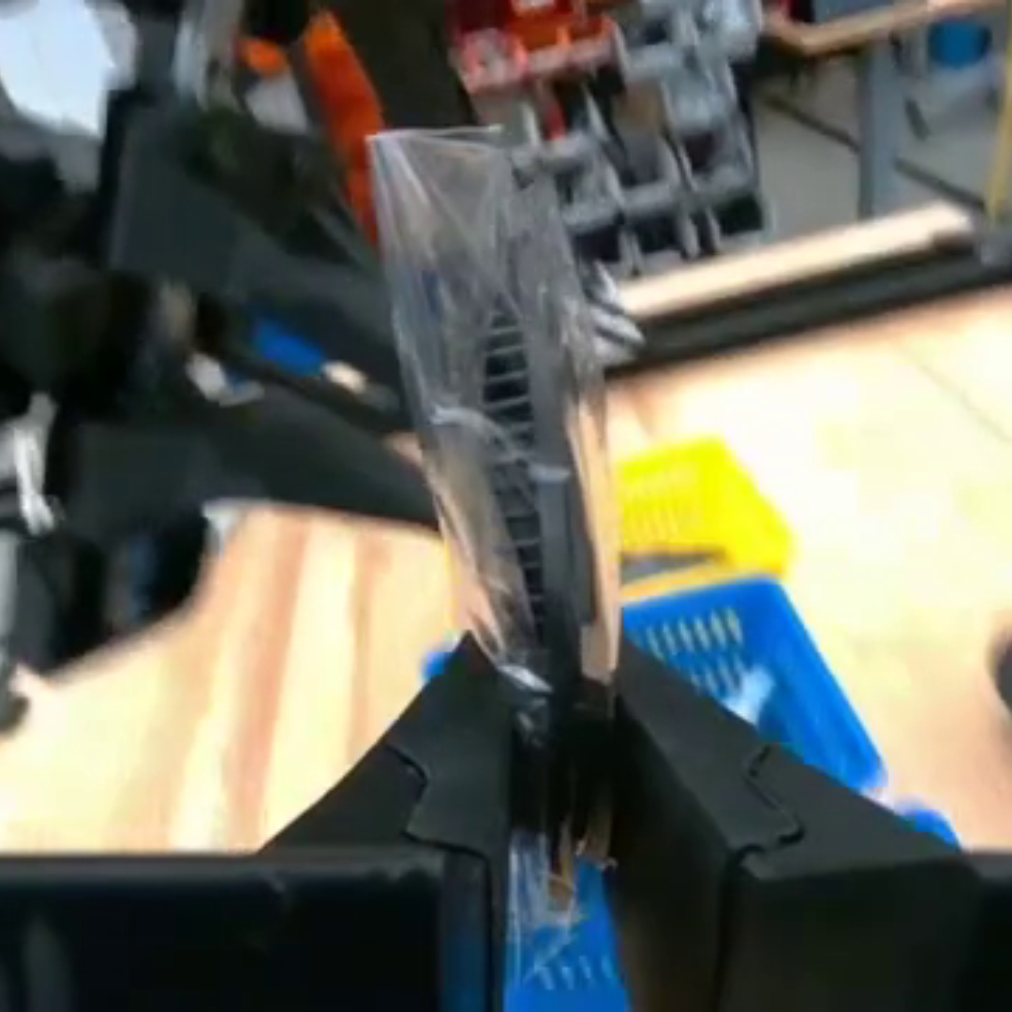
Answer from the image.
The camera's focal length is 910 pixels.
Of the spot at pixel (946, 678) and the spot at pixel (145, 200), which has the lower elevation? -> The spot at pixel (946, 678)
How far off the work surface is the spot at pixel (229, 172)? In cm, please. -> Approx. 28.9 centimeters
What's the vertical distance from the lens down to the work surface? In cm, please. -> Approx. 32.1 centimeters
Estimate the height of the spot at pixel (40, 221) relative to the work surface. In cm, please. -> Approx. 29.0 centimeters
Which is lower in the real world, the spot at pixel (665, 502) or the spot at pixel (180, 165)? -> The spot at pixel (665, 502)
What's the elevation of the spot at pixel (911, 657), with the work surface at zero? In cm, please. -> Approx. 0.0 centimeters
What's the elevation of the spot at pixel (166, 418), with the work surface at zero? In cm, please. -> Approx. 24.7 centimeters
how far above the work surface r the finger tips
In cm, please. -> Approx. 24.5 centimeters
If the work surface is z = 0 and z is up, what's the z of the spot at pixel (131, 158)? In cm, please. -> Approx. 29.8 centimeters
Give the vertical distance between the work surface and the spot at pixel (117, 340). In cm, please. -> Approx. 26.3 centimeters
